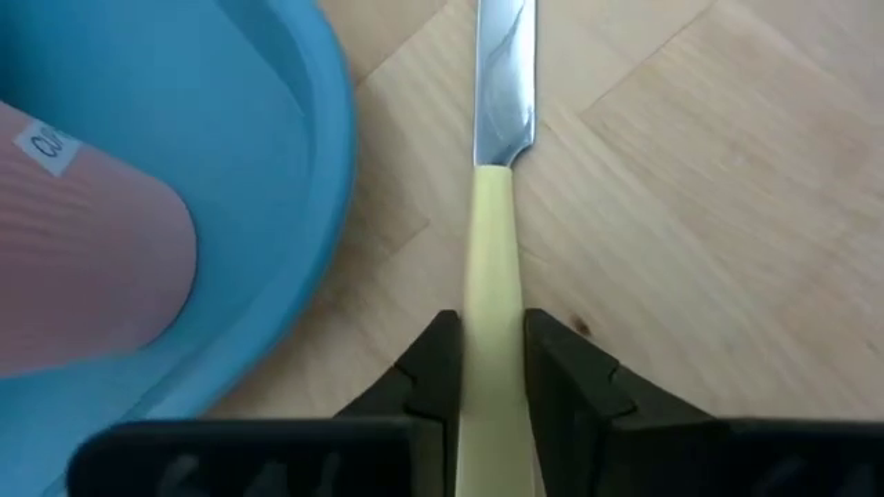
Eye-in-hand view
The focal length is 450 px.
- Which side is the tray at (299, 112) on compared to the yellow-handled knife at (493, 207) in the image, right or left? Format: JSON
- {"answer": "left"}
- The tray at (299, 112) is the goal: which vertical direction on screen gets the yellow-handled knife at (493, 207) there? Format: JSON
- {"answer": "up"}
